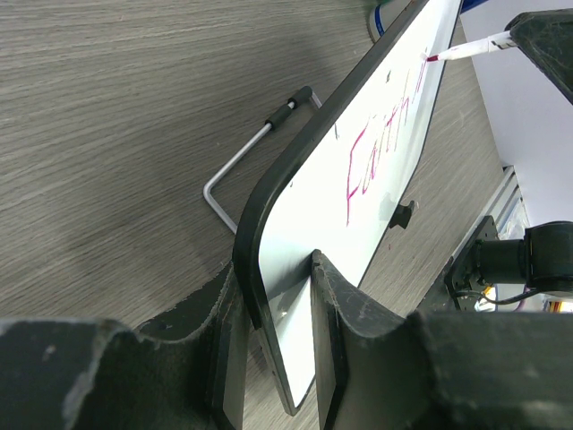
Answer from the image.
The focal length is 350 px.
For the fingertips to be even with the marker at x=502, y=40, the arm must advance 5.3in.
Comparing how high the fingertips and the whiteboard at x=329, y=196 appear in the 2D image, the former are lower.
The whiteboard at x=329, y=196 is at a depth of 5.4in.
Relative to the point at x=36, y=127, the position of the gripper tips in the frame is lower.
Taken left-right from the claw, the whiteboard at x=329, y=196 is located 0.8in to the right.
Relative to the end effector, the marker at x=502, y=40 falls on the right.
